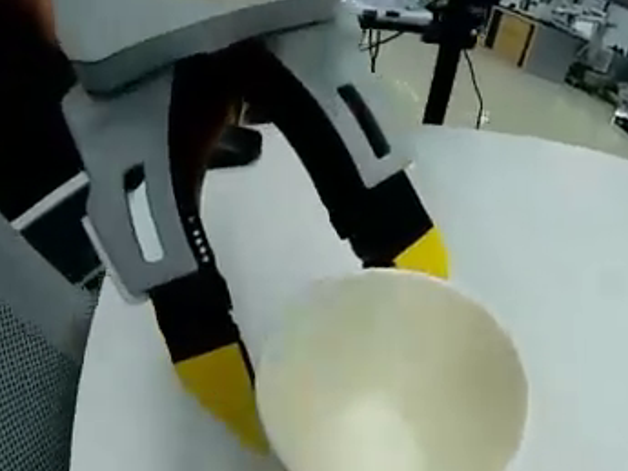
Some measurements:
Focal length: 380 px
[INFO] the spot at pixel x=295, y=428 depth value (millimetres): 83
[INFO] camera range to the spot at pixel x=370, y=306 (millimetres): 109
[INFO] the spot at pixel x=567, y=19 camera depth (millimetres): 3361
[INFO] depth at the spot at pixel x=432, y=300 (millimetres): 106
